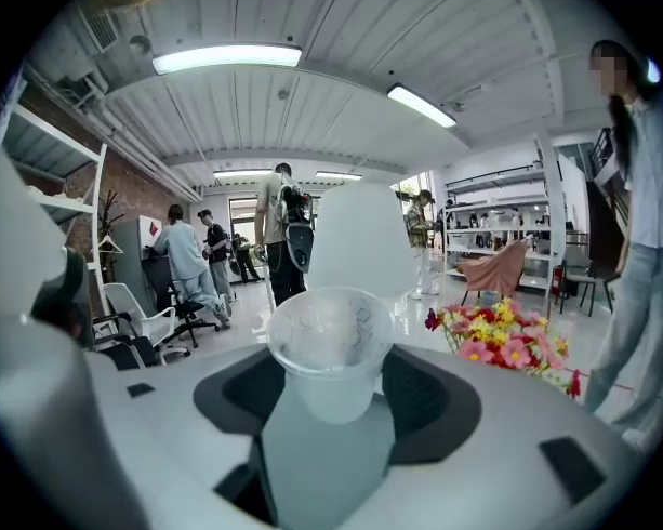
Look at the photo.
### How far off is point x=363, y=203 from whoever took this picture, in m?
Maybe 0.236 meters.

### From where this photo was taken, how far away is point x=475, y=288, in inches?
Roughly 61.8 inches.

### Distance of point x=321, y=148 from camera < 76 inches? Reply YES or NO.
NO

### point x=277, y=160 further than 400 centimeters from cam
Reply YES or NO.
NO

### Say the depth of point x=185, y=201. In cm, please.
Maybe 339.3 centimeters.

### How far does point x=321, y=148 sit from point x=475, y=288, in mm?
It's about 3590 millimeters.

